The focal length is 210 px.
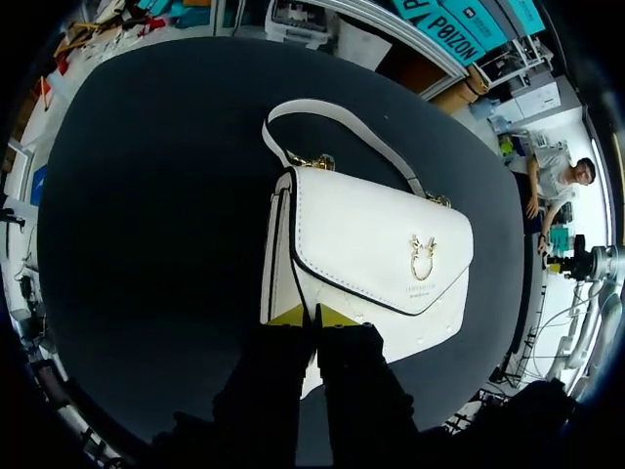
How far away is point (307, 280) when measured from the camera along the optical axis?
0.352 feet

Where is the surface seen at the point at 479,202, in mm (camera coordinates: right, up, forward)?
(316, 56, 292)

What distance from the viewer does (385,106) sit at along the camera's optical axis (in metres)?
0.214

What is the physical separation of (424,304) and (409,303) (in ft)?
0.058

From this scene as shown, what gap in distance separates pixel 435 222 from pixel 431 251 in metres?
0.024

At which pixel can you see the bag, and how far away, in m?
(376, 259), 0.121 m

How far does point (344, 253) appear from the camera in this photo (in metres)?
0.111

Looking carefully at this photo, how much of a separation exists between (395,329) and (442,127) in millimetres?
325

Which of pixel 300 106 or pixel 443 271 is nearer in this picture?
pixel 443 271

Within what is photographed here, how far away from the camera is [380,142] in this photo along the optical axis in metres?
0.192

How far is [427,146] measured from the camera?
237 millimetres

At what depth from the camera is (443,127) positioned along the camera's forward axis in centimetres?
26.8

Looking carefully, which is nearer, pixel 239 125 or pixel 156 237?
pixel 156 237

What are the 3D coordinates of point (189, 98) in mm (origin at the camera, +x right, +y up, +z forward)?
(-110, 121, 133)

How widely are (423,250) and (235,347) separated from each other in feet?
0.526

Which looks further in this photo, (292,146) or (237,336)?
(292,146)

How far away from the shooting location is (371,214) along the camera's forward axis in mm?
123

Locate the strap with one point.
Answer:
(344, 117)

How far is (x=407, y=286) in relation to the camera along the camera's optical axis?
0.129 meters

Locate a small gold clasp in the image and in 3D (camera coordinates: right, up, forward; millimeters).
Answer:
[424, 257], at (82, -19, 136)
